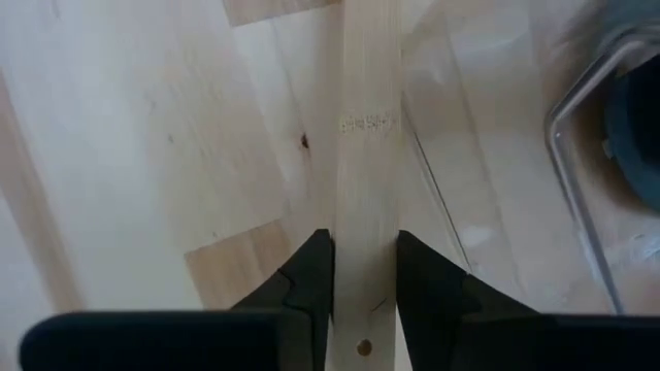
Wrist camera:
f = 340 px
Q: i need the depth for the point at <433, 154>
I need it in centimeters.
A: 13.8 centimeters
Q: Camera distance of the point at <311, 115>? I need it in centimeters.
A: 12.6 centimeters
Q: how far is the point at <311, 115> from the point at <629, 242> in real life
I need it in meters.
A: 0.167 meters
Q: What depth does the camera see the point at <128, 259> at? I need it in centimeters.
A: 11.3 centimeters
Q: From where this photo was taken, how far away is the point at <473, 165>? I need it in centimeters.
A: 14.2 centimeters
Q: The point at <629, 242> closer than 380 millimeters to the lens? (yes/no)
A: yes
